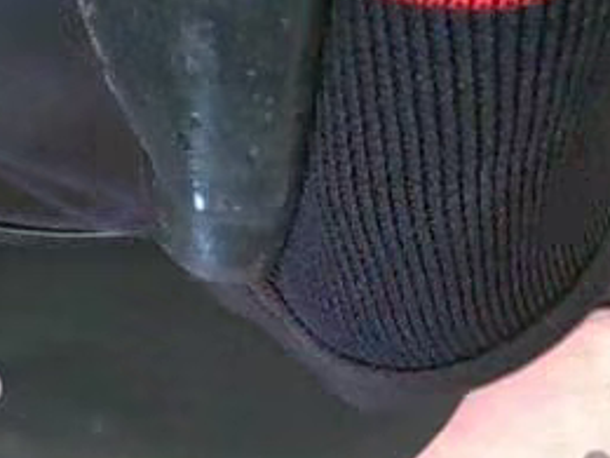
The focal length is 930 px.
Taking the spot at x=64, y=315 as the reference, how far behind it is the spot at x=547, y=381 in depth? A rough figure will do.
=> Roughly 39 cm.
Is distance camera to the spot at x=221, y=435 smaller than 90 cm? True or false?
=> True.
Distance, the spot at x=221, y=435 to the spot at x=547, y=381? A rough figure will do.
=> Roughly 45 cm.
How far away from the viewer does the spot at x=273, y=280 sit? A rough figure will do.
=> Roughly 8 cm.
